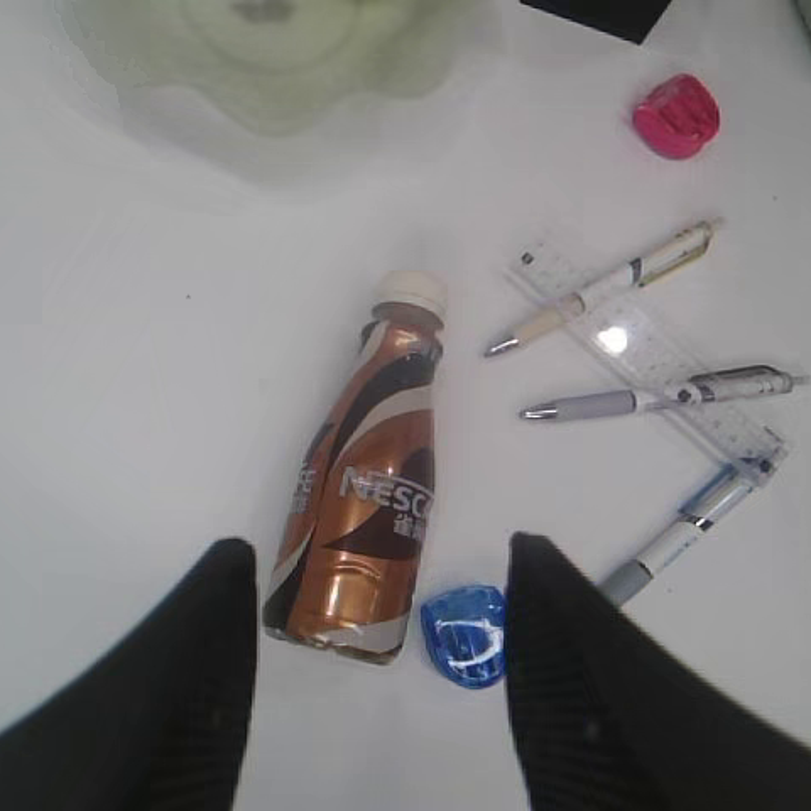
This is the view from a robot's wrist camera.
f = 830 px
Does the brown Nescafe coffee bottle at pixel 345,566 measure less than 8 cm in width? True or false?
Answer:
true
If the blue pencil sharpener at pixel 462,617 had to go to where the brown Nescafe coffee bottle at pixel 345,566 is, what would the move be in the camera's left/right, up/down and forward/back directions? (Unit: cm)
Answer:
left by 5 cm, then up by 3 cm, then back by 4 cm
